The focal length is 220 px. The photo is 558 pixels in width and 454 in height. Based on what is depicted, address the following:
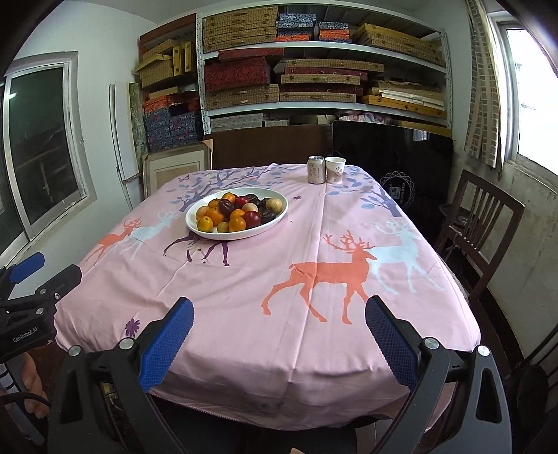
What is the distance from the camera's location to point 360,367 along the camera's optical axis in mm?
199

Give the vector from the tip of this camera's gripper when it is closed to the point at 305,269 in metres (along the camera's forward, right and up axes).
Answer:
(0.235, 0.041, -0.017)

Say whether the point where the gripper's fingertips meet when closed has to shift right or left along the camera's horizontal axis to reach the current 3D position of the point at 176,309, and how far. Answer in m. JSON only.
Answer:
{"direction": "left", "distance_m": 0.050}

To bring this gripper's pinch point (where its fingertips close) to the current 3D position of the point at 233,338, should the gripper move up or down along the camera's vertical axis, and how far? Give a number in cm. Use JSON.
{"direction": "down", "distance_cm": 8.9}

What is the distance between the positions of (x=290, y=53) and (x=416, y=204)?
154.0 centimetres

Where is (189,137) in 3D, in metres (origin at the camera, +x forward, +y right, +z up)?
(1.476, -0.729, 0.809)

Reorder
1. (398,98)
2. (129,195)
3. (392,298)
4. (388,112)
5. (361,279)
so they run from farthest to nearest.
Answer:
(129,195) → (388,112) → (398,98) → (361,279) → (392,298)

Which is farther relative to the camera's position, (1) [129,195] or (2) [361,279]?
(1) [129,195]

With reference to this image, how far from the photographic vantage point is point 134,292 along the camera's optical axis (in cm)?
32.1

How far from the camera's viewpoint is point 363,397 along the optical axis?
0.624ft

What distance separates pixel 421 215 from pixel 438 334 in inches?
58.72

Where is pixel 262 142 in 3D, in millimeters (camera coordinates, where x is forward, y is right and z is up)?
(1398, -124, 670)

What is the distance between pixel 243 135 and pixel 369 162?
0.896 metres

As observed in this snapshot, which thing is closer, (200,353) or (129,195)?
(200,353)

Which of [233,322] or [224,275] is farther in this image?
[224,275]

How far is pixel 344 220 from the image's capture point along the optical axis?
1.594 ft

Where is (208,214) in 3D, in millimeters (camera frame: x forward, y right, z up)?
(485, -170, 56)

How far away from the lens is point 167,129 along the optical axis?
1443 millimetres

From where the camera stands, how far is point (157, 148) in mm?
1529

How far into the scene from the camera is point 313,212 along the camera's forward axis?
0.543 metres

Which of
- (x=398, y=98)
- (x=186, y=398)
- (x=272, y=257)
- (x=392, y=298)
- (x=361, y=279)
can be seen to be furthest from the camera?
(x=398, y=98)

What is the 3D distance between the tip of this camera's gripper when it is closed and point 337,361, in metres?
0.146

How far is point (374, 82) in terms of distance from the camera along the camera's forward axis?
3.918 feet

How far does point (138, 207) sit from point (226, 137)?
38.49 inches

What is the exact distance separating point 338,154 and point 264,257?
115.2cm

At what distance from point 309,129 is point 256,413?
1.496 m

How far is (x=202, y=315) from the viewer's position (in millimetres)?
282
